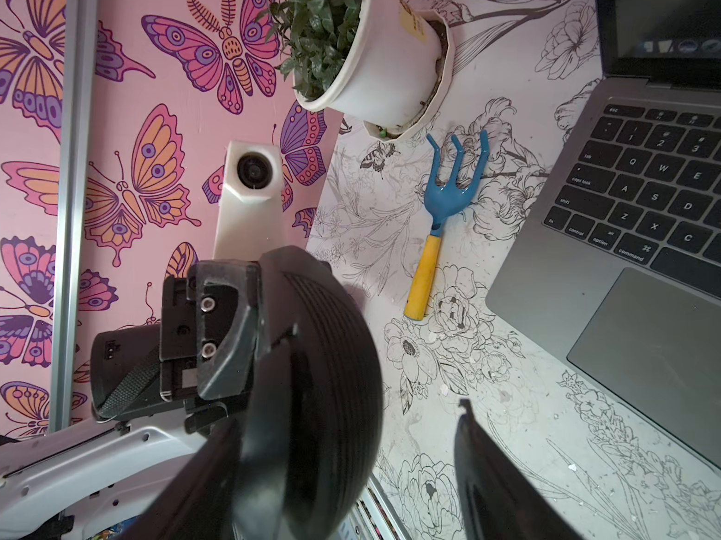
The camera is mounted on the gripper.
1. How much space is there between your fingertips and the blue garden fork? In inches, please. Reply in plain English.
From the fingertips, the distance to the blue garden fork comes to 12.9 in.
